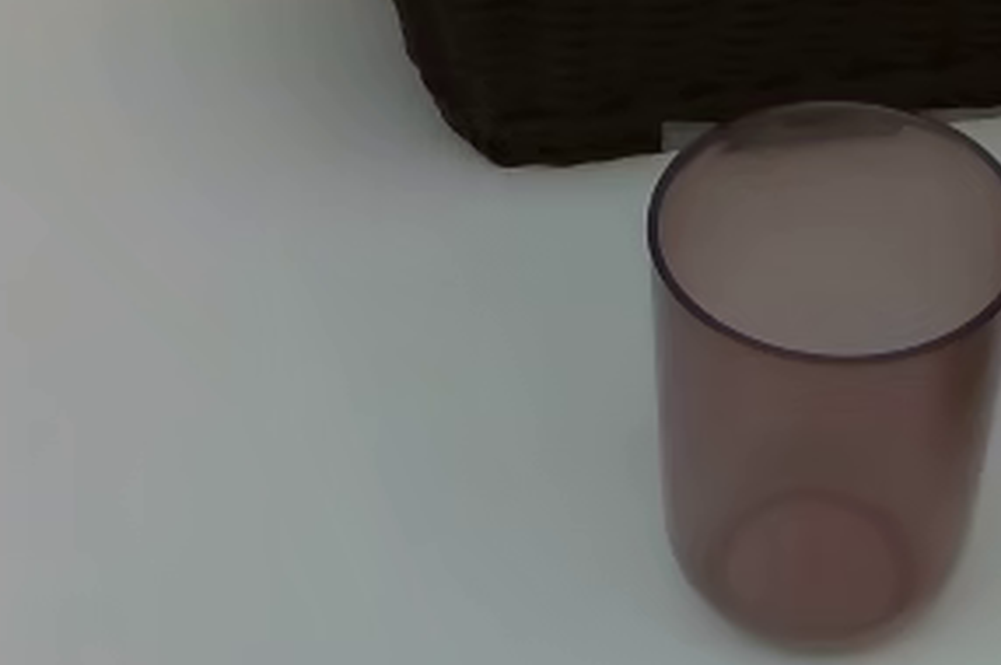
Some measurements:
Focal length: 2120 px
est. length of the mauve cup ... 0.11 m.
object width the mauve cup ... 0.07 m.
